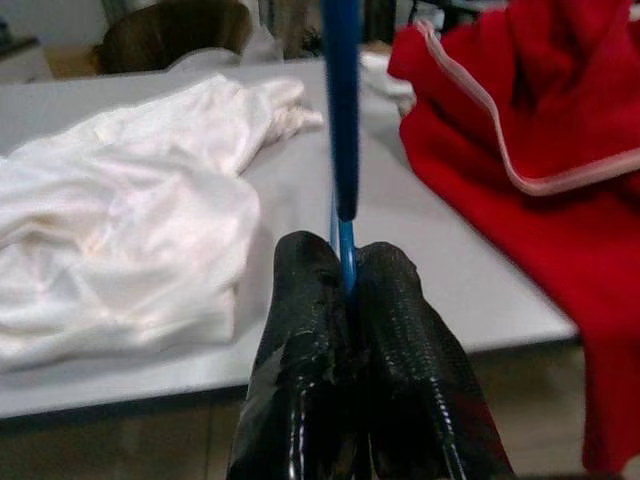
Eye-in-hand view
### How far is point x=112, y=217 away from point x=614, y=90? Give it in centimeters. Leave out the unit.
32.6

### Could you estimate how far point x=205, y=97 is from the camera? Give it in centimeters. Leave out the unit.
49.9

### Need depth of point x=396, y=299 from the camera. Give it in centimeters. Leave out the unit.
6.9

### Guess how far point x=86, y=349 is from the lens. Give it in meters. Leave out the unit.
0.187

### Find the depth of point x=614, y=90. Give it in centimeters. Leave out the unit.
25.3

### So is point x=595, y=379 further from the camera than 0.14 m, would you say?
Yes.

